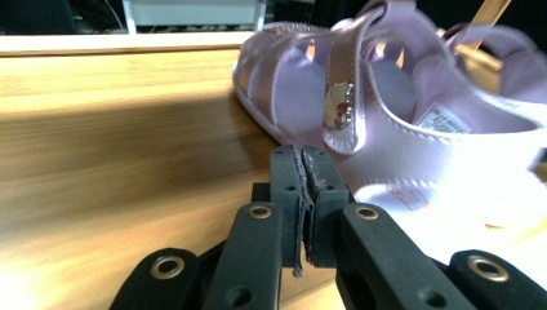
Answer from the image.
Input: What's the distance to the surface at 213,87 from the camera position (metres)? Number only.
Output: 0.182
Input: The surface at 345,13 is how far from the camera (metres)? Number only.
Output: 1.353
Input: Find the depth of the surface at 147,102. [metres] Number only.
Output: 0.159
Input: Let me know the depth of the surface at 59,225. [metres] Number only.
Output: 0.102
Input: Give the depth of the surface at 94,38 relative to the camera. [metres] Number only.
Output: 0.193
